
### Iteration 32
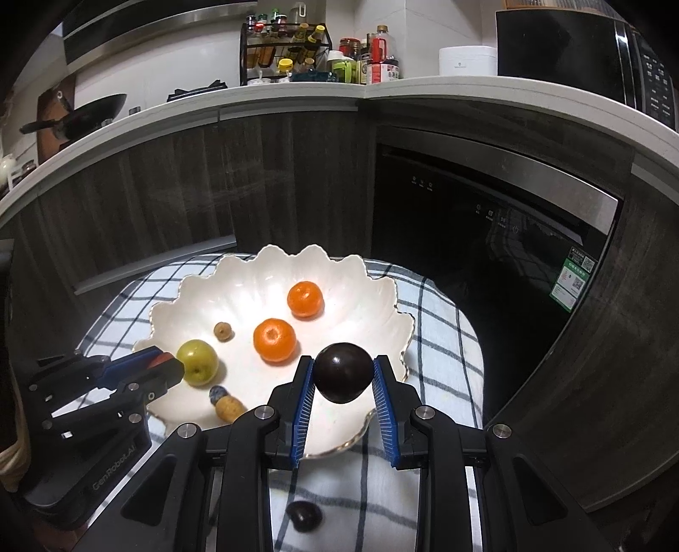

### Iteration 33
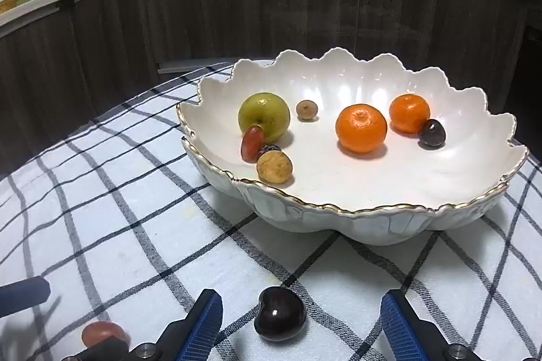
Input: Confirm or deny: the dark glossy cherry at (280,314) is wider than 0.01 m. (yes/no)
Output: Yes
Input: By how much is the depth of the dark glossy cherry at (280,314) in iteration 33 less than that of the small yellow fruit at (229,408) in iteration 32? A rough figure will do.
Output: 0.07 m
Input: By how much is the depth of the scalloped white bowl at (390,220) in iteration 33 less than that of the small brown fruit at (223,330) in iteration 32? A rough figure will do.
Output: 0.16 m
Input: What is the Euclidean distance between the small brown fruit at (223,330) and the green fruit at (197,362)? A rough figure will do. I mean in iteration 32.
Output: Approximately 0.07 m
